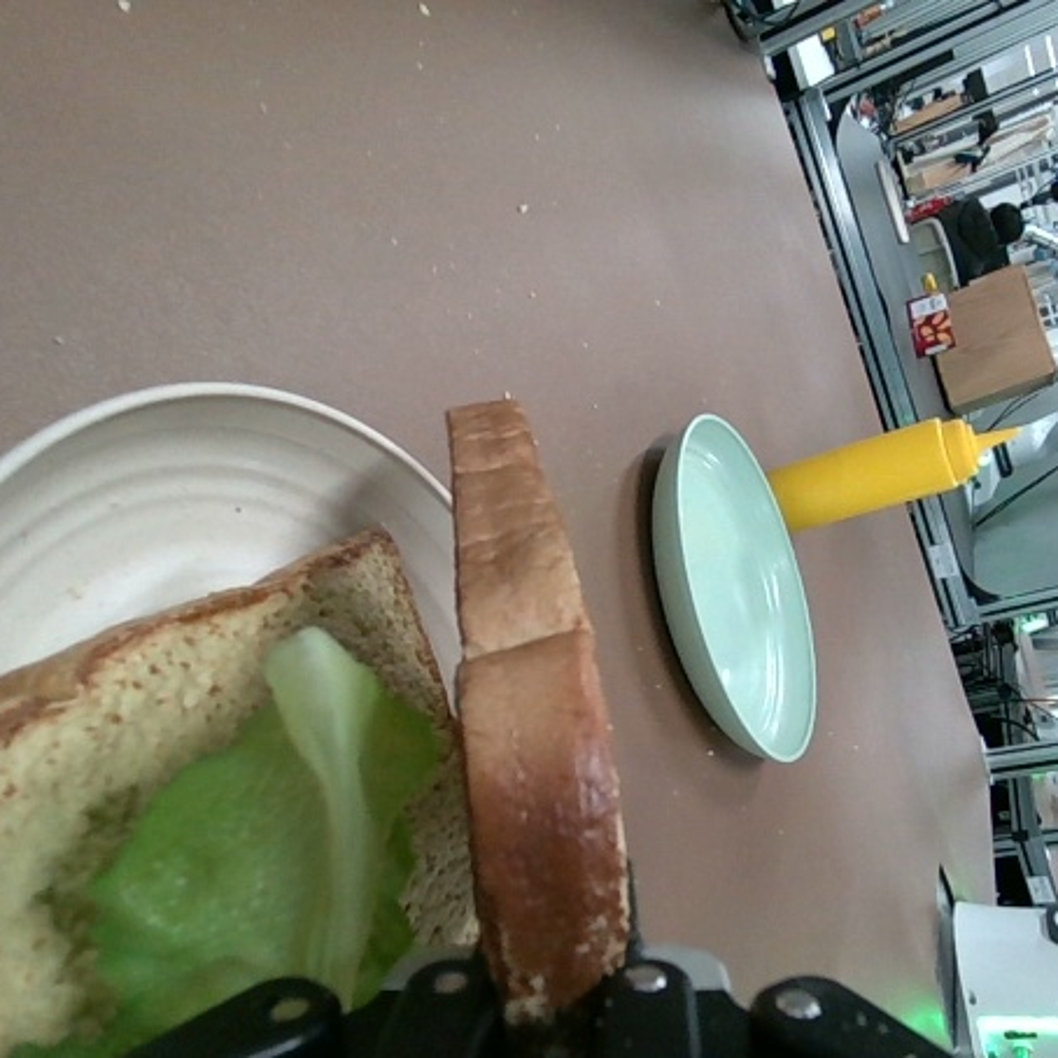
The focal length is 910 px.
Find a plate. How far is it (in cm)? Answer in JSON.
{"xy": [723, 548], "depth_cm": 54.6}
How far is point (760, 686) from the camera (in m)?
0.542
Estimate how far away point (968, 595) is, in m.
2.139
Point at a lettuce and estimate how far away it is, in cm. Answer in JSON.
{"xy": [262, 868], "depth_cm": 16.5}
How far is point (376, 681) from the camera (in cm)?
20.3
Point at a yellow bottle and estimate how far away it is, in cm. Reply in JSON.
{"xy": [921, 460], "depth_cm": 58.6}
